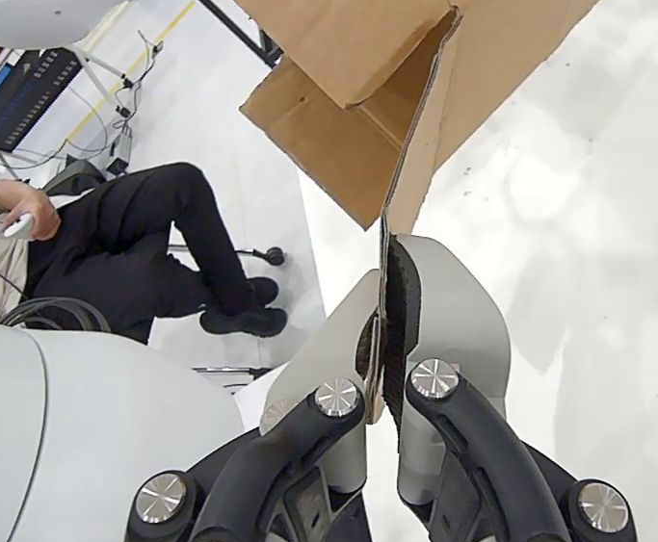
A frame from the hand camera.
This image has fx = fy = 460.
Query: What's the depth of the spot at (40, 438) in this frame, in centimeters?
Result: ~32 cm
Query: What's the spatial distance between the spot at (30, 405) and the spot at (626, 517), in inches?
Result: ~14 in
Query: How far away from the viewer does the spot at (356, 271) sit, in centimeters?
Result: ~40 cm
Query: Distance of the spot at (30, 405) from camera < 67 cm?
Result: yes
